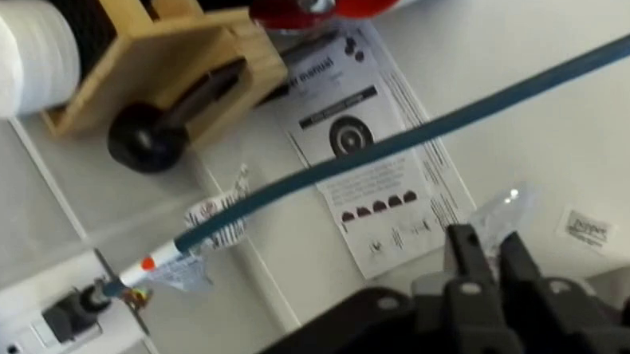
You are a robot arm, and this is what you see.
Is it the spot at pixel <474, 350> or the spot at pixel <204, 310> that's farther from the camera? the spot at pixel <204, 310>
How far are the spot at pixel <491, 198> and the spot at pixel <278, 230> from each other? 9 inches
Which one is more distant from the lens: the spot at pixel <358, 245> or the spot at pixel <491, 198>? the spot at pixel <358, 245>
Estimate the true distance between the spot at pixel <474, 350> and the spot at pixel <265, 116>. 18 inches
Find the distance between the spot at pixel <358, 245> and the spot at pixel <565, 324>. 17 inches
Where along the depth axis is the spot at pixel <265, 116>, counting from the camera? 21 inches
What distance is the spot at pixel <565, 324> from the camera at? 4 inches
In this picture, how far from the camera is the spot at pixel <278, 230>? 23 inches
